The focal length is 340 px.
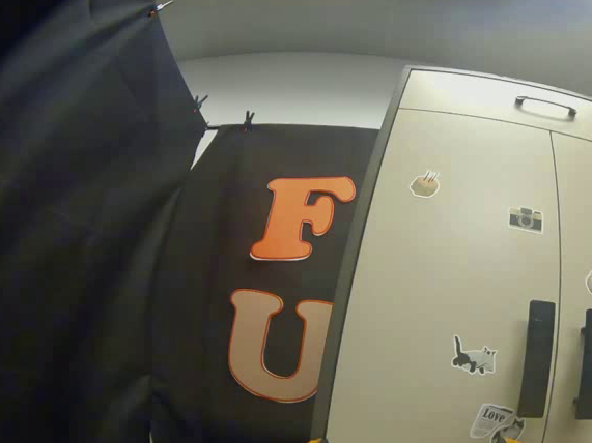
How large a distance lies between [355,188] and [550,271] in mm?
728

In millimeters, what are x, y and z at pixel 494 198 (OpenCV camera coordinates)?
(250, -44, 373)

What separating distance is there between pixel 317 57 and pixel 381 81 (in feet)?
1.935

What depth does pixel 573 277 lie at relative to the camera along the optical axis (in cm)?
28.3

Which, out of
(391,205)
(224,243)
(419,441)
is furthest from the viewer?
(224,243)

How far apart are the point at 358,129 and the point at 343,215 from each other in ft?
1.283

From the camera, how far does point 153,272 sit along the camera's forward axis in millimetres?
851

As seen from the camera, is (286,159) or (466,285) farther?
(286,159)

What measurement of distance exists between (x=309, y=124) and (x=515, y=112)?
0.813 meters

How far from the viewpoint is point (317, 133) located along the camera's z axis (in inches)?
45.24

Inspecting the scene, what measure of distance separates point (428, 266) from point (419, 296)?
0.140 feet

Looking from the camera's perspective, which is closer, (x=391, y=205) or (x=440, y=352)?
(x=440, y=352)

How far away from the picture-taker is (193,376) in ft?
2.635

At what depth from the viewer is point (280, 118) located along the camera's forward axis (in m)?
1.291

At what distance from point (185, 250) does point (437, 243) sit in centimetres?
75.5

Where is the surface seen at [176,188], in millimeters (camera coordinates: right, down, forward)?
(-382, -128, 999)

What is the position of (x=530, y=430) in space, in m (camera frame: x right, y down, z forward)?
(0.231, 0.249, 0.215)

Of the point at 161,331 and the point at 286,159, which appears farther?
the point at 286,159

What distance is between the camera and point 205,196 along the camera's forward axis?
1035 mm

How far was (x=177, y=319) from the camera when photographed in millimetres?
848

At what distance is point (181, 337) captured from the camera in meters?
0.834

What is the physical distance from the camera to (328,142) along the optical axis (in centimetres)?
111.5

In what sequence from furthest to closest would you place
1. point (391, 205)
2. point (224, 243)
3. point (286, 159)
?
point (286, 159) > point (224, 243) > point (391, 205)
